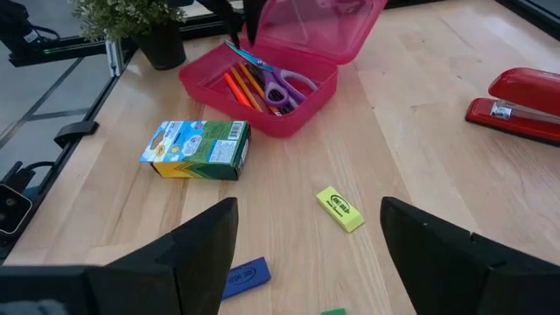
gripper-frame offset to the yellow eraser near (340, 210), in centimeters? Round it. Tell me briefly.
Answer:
Shift 5 centimeters right, 9 centimeters down and 14 centimeters forward.
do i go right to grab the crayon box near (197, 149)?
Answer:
No.
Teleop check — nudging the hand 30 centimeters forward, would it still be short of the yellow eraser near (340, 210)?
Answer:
No.
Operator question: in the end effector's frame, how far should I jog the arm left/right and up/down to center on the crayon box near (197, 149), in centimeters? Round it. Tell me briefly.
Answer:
Move 11 centimeters left and 5 centimeters down.
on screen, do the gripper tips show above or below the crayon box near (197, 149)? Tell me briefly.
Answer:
The gripper tips appear below the crayon box near (197, 149) in the picture.
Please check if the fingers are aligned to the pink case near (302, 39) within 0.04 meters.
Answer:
No.
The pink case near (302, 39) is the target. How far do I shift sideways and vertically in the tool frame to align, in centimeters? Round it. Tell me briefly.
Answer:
The gripper should go 2 centimeters right and 7 centimeters up.
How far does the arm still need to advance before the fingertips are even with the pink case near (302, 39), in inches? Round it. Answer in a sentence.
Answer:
Along the tool axis, the pink case near (302, 39) sits beyond the tool tip by 15 inches.
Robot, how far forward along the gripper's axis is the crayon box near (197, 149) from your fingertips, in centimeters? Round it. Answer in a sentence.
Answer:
Along the gripper's pointing direction, the crayon box near (197, 149) lies ahead of the fingertips by 21 centimeters.
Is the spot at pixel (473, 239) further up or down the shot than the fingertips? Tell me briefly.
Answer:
In the shot, the spot at pixel (473, 239) appears further down.
